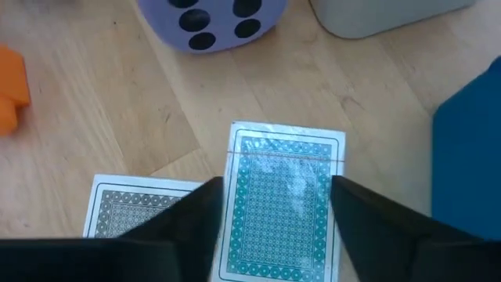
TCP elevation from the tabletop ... 51 mm
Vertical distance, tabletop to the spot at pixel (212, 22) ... 34 mm
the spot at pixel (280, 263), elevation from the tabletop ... 19 mm
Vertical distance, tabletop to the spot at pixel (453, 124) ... 25 mm
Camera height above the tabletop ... 162 mm
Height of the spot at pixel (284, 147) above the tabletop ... 19 mm
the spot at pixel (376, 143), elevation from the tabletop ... 0 mm
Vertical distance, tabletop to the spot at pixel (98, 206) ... 17 mm
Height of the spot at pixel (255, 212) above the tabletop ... 18 mm
